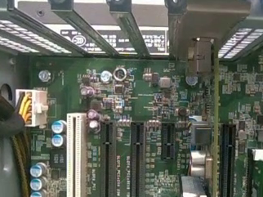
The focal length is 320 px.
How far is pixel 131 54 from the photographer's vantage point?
0.715 feet

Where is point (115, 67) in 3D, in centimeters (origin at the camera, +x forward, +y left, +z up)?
(22.7, 1.0, 2.1)

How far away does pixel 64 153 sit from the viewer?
0.741 ft

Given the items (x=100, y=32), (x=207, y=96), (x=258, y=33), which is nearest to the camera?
(x=258, y=33)

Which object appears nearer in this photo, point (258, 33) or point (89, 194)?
point (258, 33)

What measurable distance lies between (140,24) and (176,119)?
0.096 meters

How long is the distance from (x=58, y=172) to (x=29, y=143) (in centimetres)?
2.8

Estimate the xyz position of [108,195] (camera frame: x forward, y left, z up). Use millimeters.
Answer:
(223, 16, -67)

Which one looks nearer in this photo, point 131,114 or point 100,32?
point 100,32

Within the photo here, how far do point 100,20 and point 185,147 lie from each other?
11.5 cm

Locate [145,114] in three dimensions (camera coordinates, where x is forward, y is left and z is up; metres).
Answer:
(0.223, -0.010, -0.011)

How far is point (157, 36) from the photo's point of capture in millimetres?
166

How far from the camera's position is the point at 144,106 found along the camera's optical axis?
0.223m

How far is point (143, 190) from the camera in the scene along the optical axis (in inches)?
8.71

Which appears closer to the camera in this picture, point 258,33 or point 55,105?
point 258,33

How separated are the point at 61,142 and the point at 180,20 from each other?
0.135 metres

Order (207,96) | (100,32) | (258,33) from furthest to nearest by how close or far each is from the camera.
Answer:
(207,96)
(100,32)
(258,33)

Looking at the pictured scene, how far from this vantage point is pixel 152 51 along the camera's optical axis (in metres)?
0.212

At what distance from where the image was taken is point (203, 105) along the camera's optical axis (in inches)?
8.59

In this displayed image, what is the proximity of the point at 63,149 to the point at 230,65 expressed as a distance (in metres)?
0.129

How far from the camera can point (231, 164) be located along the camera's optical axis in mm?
212

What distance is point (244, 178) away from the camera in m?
0.212

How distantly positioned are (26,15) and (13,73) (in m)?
0.101
